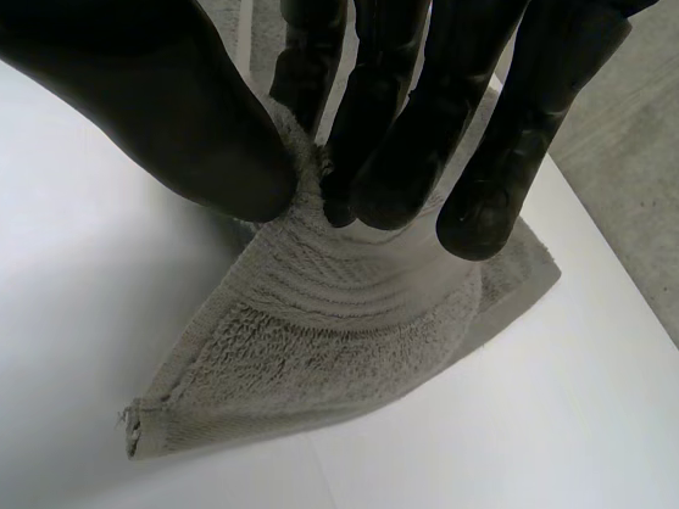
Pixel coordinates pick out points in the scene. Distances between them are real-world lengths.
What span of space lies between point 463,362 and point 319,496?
128 mm

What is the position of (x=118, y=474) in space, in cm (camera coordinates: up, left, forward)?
(-7.3, 7.3, 15.4)

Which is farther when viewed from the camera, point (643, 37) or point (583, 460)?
point (643, 37)

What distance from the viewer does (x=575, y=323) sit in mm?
420

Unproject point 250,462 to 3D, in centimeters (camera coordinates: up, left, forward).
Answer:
(-7.8, 3.3, 17.8)

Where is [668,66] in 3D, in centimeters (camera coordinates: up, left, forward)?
(21.6, -37.8, 56.3)

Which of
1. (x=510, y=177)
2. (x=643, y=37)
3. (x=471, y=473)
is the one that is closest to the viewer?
(x=510, y=177)

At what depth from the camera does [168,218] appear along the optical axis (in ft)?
0.668

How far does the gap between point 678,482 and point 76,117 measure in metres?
0.489

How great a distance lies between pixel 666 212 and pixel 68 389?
634mm

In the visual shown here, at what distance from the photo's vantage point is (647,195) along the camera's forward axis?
0.582m

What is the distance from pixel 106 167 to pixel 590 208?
1.975ft

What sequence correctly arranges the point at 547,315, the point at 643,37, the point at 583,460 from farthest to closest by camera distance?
1. the point at 643,37
2. the point at 547,315
3. the point at 583,460

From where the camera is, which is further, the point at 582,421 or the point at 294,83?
the point at 582,421

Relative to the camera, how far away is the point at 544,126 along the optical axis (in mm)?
111

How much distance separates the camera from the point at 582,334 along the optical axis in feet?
1.370

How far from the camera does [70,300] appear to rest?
170 millimetres

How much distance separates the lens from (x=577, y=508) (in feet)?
0.929

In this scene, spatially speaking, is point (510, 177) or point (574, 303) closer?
point (510, 177)

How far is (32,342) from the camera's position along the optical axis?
15.8 centimetres

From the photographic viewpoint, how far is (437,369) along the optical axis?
259 millimetres

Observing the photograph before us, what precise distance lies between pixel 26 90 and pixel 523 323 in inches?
13.07

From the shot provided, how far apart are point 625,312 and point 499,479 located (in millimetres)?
347
